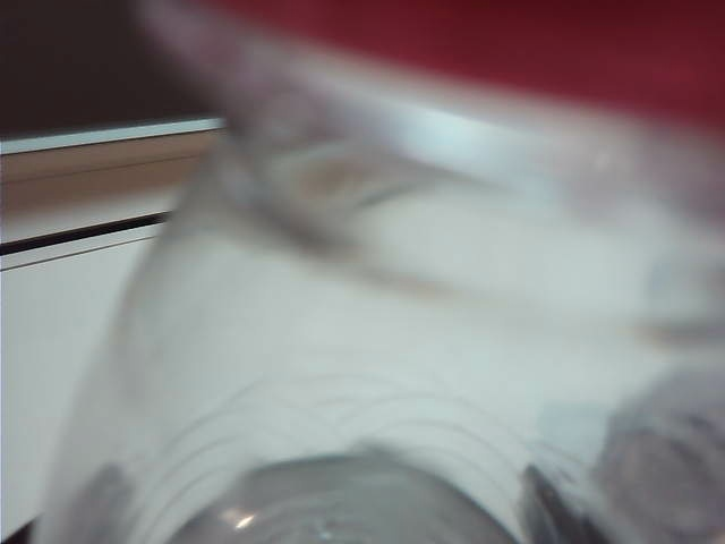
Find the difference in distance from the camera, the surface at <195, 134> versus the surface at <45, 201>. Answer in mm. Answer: 117 millimeters
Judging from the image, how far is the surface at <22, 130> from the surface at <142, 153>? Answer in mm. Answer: 86 millimeters
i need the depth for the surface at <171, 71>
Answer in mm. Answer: 435 millimeters
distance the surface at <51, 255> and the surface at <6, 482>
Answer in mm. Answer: 158 millimeters
